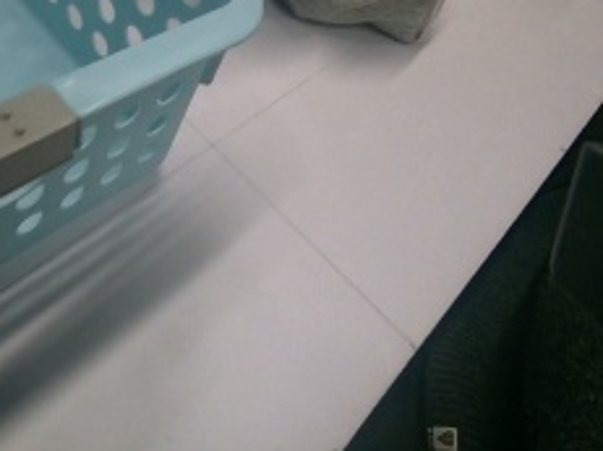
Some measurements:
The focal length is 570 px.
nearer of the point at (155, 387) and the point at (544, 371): The point at (155, 387)
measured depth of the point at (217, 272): 193 mm
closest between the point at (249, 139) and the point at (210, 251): The point at (210, 251)
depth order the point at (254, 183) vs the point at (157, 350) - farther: The point at (254, 183)
